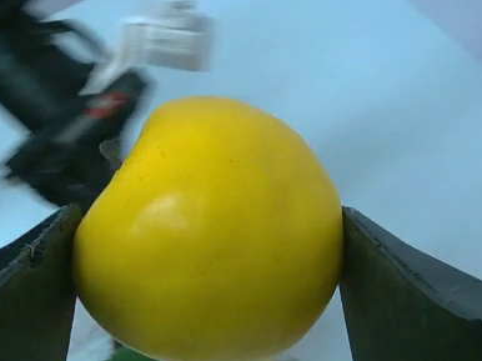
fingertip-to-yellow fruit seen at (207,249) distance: 0.039 metres
